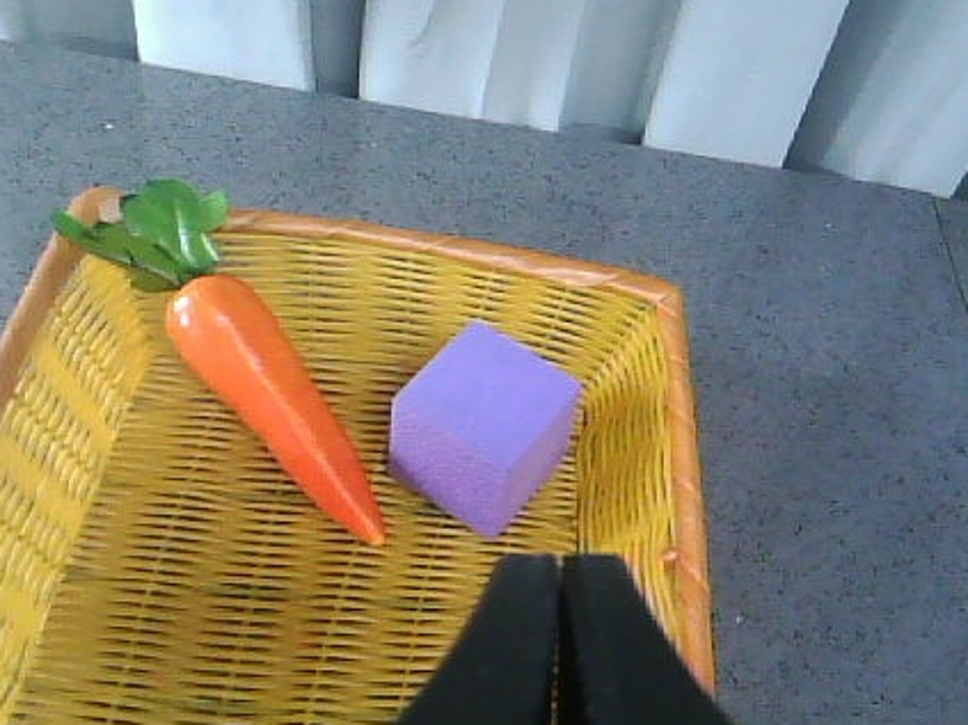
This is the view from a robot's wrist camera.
(1) open gripper how much for the purple cube at (486, 412)? Reply in plain English.
Solution: For the purple cube at (486, 412), the width is 7.8 centimeters.
